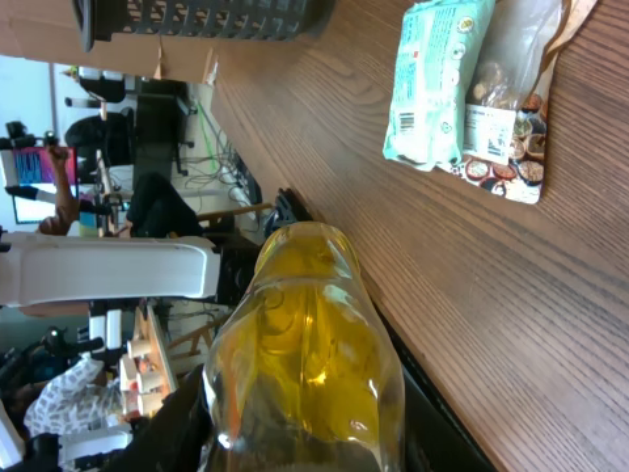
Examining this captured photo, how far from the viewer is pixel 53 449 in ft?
4.586

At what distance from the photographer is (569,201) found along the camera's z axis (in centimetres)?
30.4

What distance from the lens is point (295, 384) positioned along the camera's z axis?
8.0cm

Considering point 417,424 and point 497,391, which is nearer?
point 417,424

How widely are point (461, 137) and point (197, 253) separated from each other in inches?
11.35

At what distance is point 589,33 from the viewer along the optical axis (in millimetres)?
285

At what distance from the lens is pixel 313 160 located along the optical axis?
1.965ft

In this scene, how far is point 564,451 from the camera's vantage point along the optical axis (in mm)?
316

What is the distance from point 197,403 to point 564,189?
1.017 feet

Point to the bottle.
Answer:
(305,354)

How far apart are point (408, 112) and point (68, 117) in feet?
16.684

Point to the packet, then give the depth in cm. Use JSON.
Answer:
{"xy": [461, 91], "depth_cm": 31.9}

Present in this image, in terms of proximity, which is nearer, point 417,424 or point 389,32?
point 417,424

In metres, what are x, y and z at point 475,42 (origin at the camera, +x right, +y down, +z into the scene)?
(0.119, -0.143, 0.311)

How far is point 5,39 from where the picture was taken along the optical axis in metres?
0.752

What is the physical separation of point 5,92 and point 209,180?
217.8 centimetres

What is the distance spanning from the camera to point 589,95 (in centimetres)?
28.8

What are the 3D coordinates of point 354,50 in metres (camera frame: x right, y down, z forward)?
(0.048, -0.221, 0.504)

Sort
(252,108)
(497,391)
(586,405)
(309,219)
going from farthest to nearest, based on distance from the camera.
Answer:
(252,108)
(309,219)
(497,391)
(586,405)
